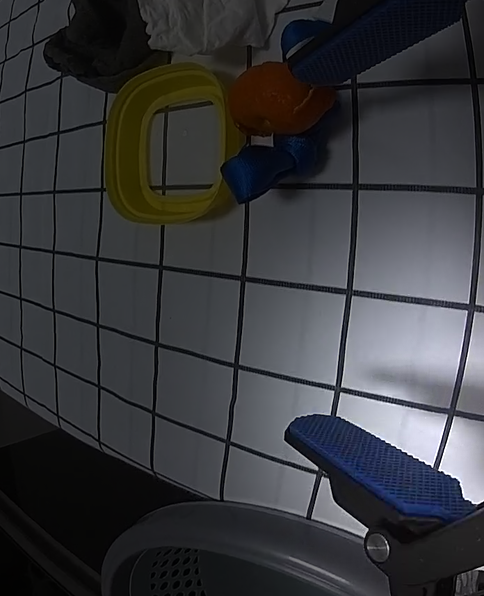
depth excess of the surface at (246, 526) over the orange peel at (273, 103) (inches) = 2.0
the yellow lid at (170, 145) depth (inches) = 7.7
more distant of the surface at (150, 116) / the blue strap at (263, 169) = surface at (150, 116)
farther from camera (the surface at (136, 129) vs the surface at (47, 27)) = surface at (47, 27)
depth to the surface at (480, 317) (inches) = 5.2
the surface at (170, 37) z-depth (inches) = 5.6
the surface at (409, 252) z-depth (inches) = 5.7
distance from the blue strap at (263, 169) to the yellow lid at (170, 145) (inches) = 3.0
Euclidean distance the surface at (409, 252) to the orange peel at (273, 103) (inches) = 2.8
